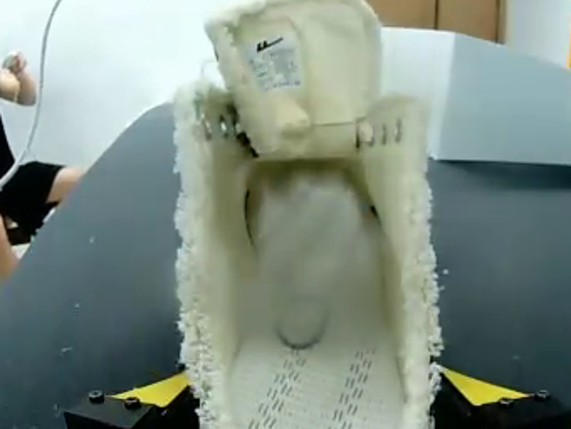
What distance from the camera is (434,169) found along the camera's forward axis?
33.7cm

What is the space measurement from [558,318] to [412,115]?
14.7 centimetres

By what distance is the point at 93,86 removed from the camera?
4.425 feet

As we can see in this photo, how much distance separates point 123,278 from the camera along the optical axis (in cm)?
18.8

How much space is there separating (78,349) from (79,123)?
5.286ft

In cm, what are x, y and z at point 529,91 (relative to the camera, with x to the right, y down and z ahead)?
(28.4, -15.7, 33.2)

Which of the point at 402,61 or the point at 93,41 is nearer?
the point at 402,61

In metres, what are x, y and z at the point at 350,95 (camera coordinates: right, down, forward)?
(0.027, -0.052, 0.145)

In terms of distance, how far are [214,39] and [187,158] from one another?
0.202ft

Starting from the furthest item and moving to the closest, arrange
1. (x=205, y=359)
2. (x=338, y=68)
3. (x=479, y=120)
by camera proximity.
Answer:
(x=479, y=120) → (x=338, y=68) → (x=205, y=359)

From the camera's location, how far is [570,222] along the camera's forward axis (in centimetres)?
24.6

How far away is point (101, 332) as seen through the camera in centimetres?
15.1

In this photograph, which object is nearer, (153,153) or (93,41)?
(153,153)

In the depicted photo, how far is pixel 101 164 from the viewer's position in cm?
37.0

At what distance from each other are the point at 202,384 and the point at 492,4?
180.4cm

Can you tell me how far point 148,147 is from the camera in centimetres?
40.8

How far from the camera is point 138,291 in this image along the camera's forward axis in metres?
0.178

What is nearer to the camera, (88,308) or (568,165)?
(88,308)

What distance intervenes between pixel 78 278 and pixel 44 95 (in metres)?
1.628

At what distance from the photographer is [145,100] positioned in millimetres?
1417

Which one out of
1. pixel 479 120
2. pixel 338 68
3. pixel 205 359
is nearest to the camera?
pixel 205 359

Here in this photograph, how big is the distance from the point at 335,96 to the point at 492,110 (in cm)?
29.5

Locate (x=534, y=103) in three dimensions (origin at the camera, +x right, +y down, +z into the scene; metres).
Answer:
(0.297, -0.146, 0.341)
